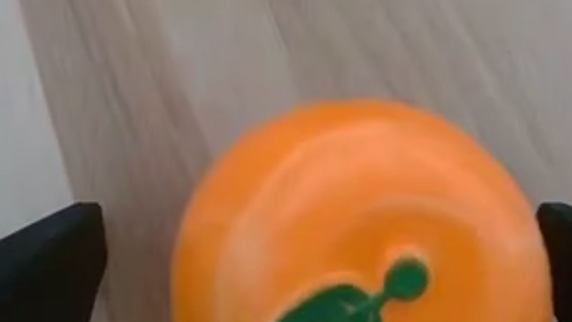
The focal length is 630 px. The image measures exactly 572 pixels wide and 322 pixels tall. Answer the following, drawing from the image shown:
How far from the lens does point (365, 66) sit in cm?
12.9

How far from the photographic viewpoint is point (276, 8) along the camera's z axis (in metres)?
0.13

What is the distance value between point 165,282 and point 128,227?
0.039 feet

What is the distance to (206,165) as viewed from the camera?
11.8 centimetres

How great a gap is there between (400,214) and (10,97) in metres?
0.07

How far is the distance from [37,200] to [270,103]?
47 millimetres

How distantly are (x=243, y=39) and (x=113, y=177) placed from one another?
37 millimetres

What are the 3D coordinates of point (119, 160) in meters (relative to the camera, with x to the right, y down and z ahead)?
(-0.031, 0.000, 0.114)

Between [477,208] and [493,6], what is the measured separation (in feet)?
0.23

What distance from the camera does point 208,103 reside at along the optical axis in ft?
0.39

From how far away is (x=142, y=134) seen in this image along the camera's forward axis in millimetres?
116

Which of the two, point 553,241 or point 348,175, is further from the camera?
point 553,241

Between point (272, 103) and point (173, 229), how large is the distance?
0.03m

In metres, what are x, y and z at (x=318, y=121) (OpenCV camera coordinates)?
(0.004, -0.006, 0.088)

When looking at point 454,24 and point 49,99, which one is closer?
point 49,99

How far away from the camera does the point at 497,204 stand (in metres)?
0.09

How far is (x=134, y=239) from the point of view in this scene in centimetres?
11.3

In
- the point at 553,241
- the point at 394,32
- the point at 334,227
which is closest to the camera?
the point at 334,227

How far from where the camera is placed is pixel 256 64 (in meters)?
0.12

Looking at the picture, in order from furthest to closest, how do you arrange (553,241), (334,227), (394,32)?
(394,32) → (553,241) → (334,227)

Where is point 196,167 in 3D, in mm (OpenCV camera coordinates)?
(-17, 1, 118)

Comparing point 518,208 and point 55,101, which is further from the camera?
point 55,101

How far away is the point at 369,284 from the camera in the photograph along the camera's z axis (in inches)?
3.17
